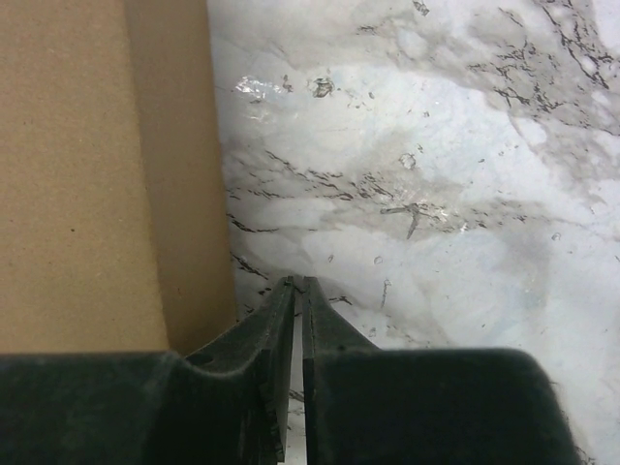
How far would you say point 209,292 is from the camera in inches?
5.20

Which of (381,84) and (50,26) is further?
(381,84)

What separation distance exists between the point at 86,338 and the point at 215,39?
10.7cm

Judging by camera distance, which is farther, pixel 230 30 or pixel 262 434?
pixel 230 30

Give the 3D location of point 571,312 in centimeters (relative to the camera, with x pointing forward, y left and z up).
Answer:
(15.4, -10.6, -3.2)

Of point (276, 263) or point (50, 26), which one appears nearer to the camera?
point (50, 26)

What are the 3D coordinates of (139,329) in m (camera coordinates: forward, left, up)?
(0.104, 0.048, -0.026)

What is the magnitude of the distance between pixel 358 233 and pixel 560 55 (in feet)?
0.32

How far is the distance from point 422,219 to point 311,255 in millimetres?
46

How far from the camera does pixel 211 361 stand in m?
0.07

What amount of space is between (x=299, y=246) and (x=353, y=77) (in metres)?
0.07

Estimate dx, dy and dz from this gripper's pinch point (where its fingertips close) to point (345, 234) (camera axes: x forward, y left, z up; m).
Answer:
(0.000, -0.018, 0.020)

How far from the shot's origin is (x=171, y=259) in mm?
108

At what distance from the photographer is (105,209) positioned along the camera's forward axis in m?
0.10

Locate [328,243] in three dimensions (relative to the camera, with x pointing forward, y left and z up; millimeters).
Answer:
(150, -6, -3)

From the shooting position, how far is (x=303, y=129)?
0.14 meters

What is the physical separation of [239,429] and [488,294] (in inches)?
5.05

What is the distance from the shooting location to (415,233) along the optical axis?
0.15m

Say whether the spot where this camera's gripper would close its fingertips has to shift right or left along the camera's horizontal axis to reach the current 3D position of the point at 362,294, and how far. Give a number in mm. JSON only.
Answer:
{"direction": "right", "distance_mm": 26}

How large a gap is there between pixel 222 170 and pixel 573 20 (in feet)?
0.45

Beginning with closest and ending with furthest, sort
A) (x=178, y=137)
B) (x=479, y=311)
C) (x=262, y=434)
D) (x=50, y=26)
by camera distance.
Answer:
(x=262, y=434)
(x=50, y=26)
(x=178, y=137)
(x=479, y=311)

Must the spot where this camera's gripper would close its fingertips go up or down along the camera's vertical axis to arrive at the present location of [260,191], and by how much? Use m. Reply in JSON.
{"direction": "up", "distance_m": 0.036}

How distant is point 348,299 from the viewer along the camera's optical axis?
155mm

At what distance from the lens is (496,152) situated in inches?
5.57

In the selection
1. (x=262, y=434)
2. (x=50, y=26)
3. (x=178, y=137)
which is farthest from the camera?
(x=178, y=137)

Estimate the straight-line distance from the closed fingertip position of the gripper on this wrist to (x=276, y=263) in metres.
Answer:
0.01

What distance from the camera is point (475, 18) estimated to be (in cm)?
13.2
